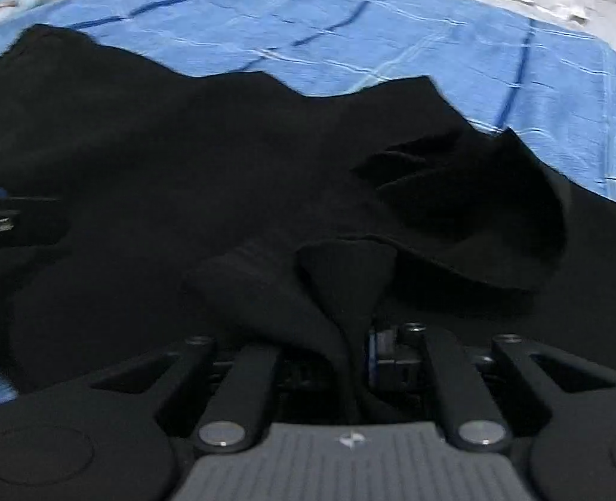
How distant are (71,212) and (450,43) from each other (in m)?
0.402

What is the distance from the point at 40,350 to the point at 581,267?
23.7 centimetres

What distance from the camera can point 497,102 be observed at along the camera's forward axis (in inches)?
13.14

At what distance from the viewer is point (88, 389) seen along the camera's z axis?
68mm

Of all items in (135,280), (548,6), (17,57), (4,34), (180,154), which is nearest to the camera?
(135,280)

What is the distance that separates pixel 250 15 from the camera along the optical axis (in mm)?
456

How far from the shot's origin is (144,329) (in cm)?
14.7

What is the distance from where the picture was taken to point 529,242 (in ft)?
0.537

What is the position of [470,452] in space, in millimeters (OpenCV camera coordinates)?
(22, 29, 54)

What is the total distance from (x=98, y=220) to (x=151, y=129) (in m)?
0.074

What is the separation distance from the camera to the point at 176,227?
0.650ft

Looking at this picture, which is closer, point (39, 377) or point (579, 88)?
point (39, 377)

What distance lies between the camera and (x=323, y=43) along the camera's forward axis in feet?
1.287

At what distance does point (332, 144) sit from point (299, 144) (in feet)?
0.060

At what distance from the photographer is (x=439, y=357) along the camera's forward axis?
82 millimetres

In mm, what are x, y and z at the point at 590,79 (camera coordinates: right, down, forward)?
(299, -177, 380)

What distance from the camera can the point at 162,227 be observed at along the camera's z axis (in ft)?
0.646

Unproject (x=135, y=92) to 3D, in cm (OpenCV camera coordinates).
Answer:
(-11.9, -10.2, 27.2)

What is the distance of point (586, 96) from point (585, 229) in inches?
9.15

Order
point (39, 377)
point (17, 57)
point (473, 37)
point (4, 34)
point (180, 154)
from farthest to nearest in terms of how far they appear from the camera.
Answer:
point (473, 37)
point (4, 34)
point (17, 57)
point (180, 154)
point (39, 377)

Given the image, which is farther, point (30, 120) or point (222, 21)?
point (222, 21)

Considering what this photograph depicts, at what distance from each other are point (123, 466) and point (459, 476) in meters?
0.043

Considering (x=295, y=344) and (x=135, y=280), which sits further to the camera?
(x=135, y=280)
